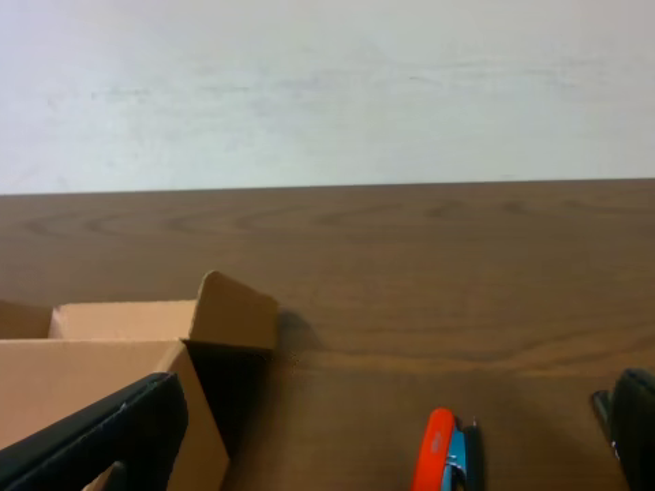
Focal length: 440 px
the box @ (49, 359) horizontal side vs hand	left
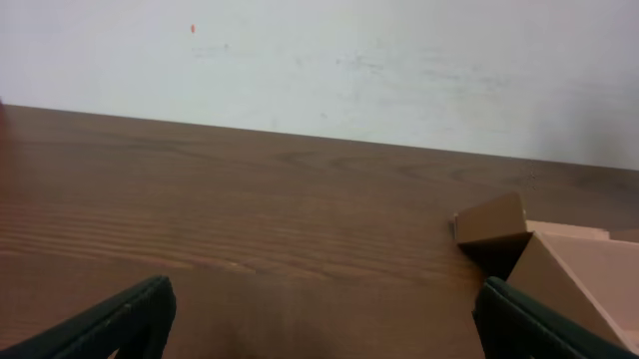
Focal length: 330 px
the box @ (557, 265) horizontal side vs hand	right
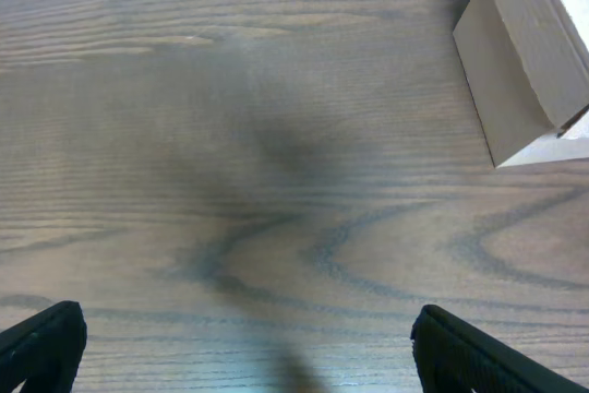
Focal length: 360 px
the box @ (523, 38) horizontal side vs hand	right
